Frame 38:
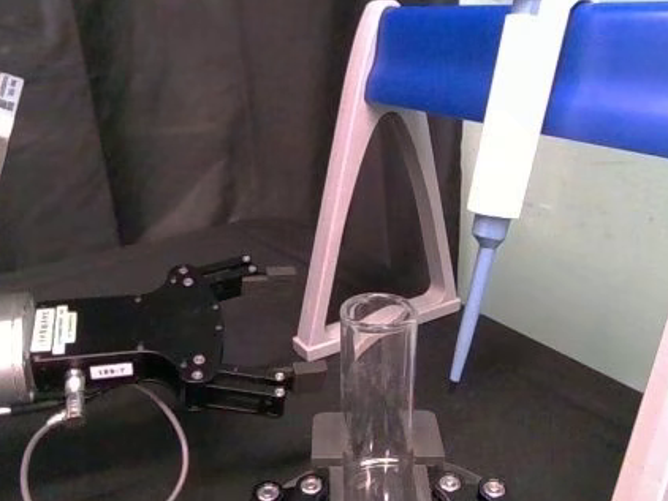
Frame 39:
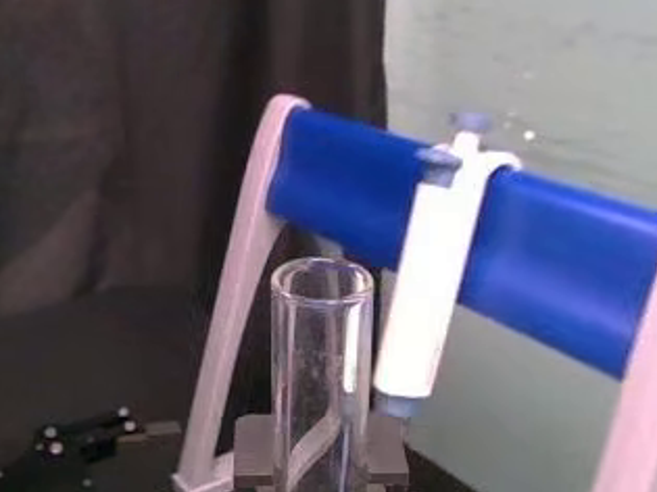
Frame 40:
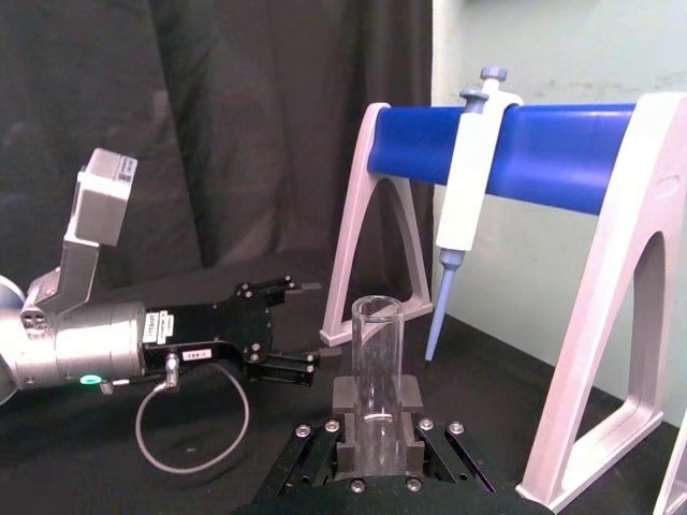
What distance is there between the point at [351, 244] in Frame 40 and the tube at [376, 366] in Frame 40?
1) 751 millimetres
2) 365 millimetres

2

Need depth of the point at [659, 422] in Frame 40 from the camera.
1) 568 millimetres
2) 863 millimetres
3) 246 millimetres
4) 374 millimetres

4

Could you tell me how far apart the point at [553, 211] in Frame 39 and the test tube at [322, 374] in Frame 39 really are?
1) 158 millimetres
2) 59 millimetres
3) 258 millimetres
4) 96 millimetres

3

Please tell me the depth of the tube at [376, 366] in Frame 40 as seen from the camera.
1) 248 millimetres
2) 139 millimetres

2

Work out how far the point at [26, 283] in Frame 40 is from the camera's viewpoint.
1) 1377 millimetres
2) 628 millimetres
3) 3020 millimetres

2

